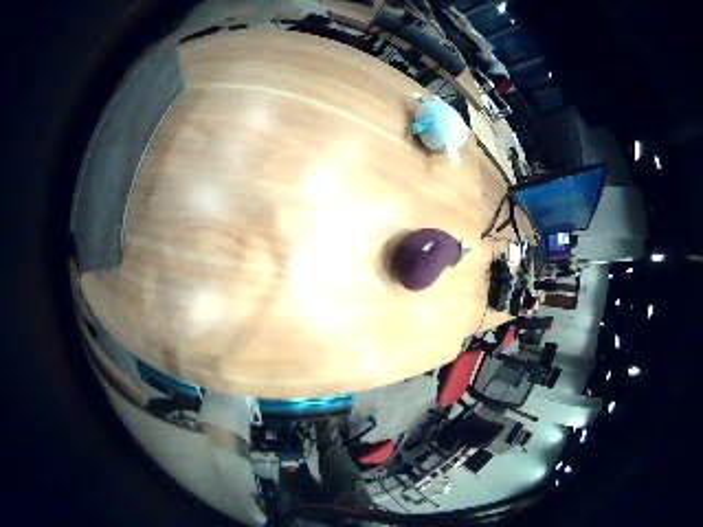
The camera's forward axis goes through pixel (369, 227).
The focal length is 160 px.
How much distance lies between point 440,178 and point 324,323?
36.8 cm

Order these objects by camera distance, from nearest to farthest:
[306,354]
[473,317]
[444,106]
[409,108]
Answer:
[306,354], [444,106], [409,108], [473,317]

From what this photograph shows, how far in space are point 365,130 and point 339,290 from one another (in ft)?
0.892

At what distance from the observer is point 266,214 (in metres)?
0.190

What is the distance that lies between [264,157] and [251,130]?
0.051m

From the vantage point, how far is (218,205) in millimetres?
160

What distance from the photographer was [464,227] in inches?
14.95

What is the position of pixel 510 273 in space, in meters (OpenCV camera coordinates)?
(0.587, 0.137, 0.530)

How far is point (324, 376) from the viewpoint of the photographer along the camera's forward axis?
0.707ft

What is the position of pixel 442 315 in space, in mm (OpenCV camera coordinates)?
(172, 172, 338)

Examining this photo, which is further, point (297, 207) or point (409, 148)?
point (409, 148)

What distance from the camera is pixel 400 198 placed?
286 millimetres

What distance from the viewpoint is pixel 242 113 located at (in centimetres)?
16.4

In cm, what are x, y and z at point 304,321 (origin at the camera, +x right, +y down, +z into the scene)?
(-9.0, 11.5, 20.9)

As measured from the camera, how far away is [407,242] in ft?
0.768

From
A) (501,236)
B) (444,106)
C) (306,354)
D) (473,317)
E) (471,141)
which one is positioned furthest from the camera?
(501,236)

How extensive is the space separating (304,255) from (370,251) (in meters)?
0.100

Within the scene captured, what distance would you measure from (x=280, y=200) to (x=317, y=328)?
0.186 meters

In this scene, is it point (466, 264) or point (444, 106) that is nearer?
point (444, 106)

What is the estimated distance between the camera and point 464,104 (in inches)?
25.55

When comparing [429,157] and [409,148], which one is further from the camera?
[429,157]

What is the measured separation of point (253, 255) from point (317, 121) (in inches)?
8.68

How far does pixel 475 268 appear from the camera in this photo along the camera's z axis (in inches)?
15.89
